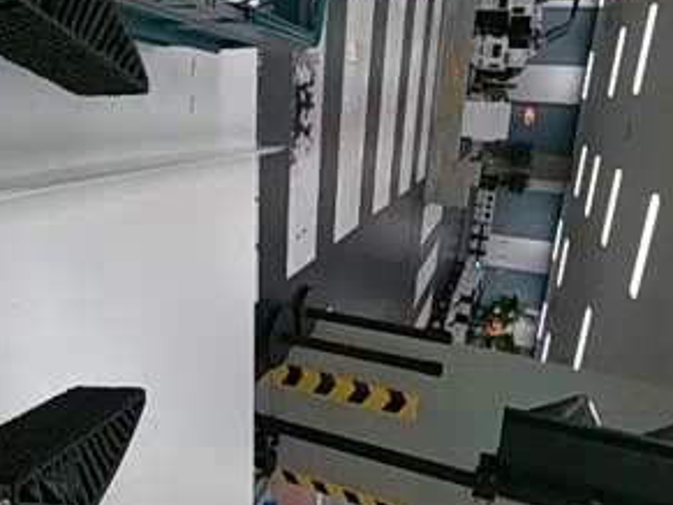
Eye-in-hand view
- Distance, pixel (537, 499) to pixel (563, 295)?
A. 704 cm B. 1064 cm
- B.
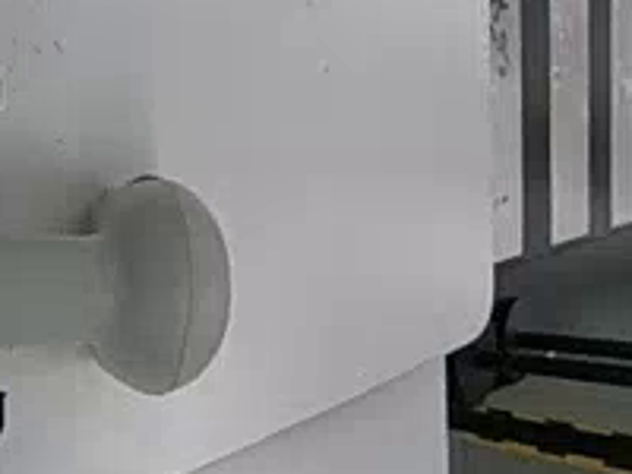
- Distance, pixel (140, 118) to pixel (143, 295)?
A. 4 cm B. 41 cm C. 9 cm D. 19 cm
- C.
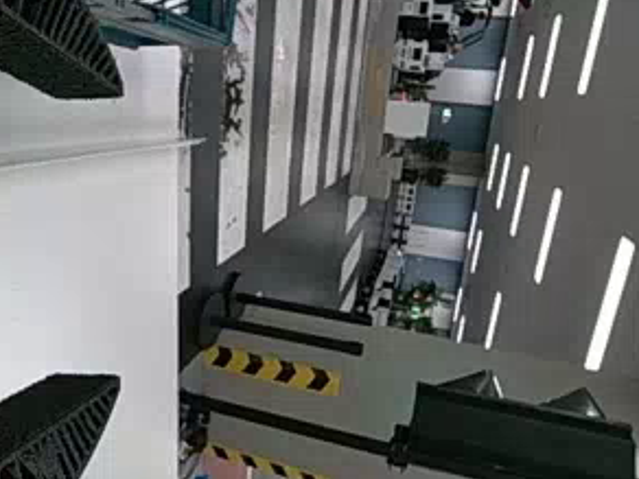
- Distance, pixel (508, 88) to pixel (541, 421)?
A. 1801 cm B. 1228 cm C. 3878 cm D. 2643 cm
- B.
